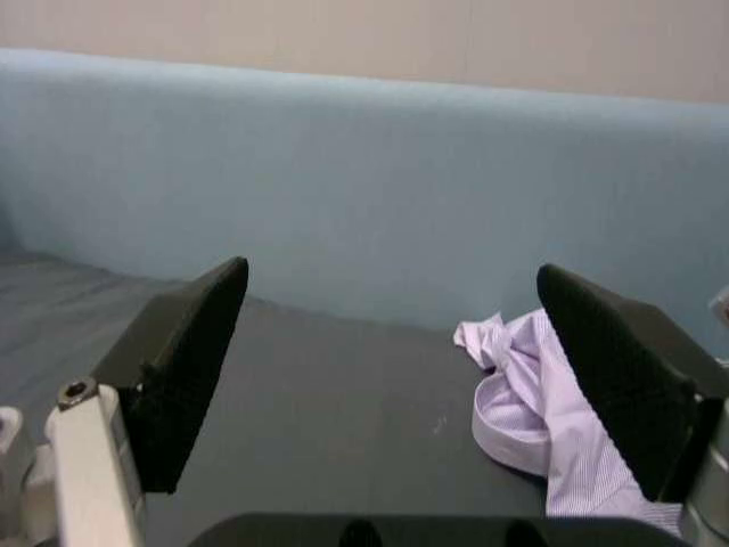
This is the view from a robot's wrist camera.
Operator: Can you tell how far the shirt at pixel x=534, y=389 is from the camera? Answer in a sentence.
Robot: That's 0.461 metres.
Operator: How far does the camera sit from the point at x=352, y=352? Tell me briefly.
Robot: 0.609 metres, roughly.
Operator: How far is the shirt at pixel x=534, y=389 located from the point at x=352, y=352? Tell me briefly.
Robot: ~0.275 metres
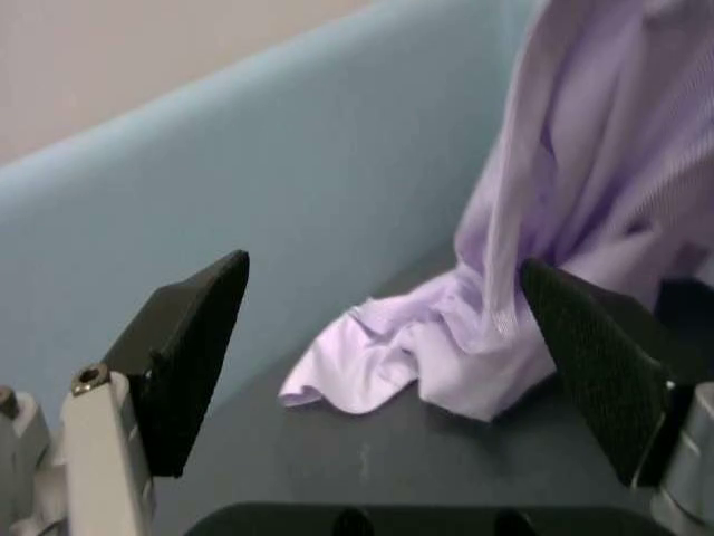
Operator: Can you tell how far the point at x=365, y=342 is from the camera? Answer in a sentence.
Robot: That's 0.516 metres.
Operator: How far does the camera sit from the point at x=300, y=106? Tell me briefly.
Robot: 0.608 metres, roughly.
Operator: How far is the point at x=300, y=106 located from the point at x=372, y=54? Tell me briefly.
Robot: ~0.150 metres
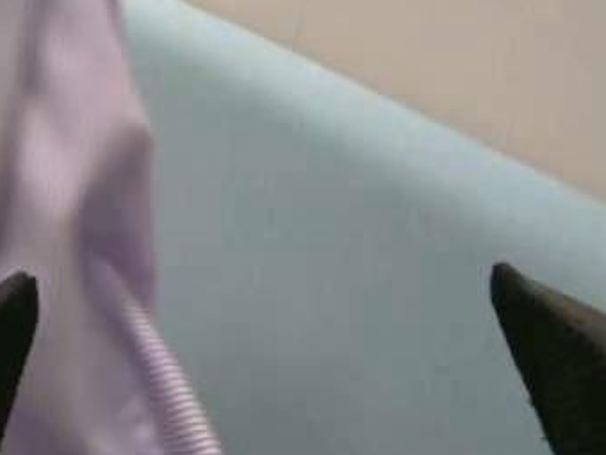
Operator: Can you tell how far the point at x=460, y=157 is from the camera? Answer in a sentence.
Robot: That's 0.601 metres.
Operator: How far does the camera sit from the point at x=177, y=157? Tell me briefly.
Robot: 0.719 metres, roughly.
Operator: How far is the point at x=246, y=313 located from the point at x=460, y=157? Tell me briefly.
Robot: ~0.267 metres
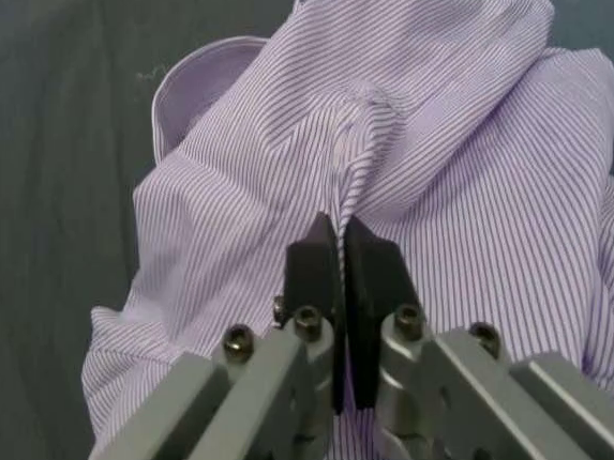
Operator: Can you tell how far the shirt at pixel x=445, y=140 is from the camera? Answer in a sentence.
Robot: That's 0.150 metres.
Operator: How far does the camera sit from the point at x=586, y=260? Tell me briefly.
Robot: 0.131 metres, roughly.
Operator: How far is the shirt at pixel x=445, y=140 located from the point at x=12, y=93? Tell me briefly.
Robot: ~0.295 metres
